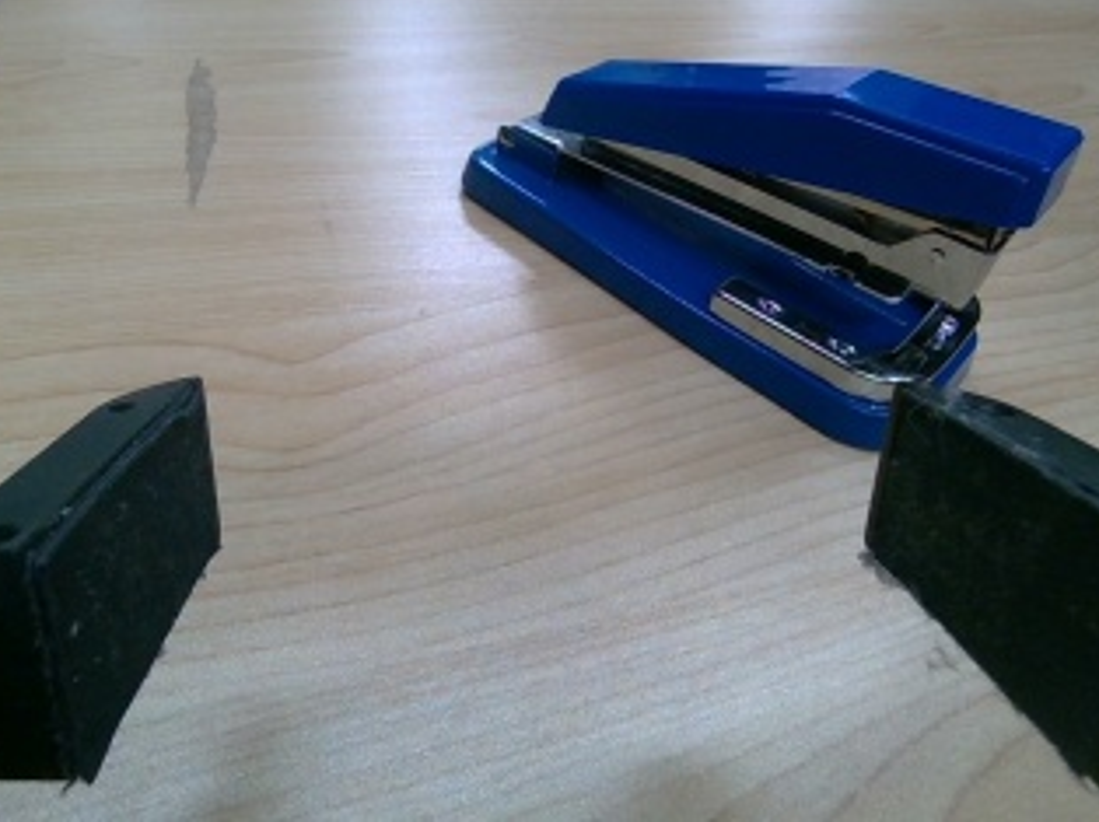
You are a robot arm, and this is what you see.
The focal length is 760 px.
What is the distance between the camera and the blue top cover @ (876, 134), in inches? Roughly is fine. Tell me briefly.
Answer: The z-distance from the camera to the blue top cover @ (876, 134) is 6 in.
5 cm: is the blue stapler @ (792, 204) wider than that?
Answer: yes
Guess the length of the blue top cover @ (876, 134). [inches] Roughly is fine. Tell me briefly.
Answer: The real-world length of the blue top cover @ (876, 134) comes to approximately 4 in.
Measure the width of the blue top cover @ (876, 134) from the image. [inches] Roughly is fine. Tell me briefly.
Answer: Side to side, the width of the blue top cover @ (876, 134) is about 1 in.
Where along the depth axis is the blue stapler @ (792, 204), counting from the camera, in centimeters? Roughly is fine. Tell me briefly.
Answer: From the lens, the blue stapler @ (792, 204) is about 17 cm away.
